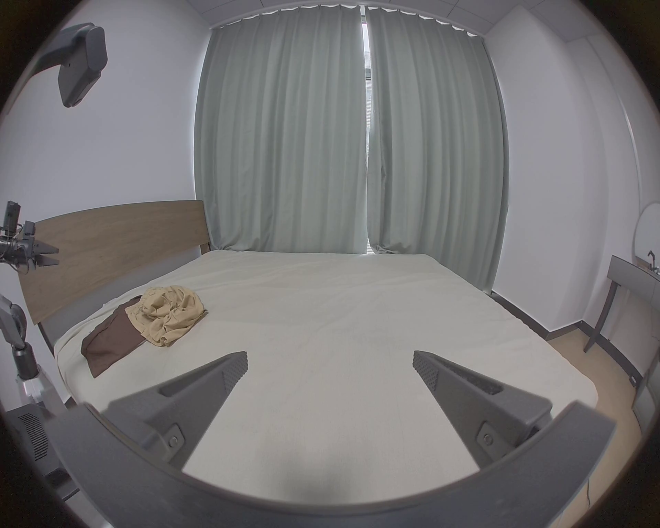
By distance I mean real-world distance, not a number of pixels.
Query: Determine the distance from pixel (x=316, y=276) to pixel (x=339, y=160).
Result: It comes to 0.92m.
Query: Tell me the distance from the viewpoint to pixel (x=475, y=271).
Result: The depth is 1.39m.
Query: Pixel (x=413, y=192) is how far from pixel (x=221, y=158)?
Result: It's about 1.61m.
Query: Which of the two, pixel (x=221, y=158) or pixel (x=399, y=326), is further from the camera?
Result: Pixel (x=221, y=158) is farther.
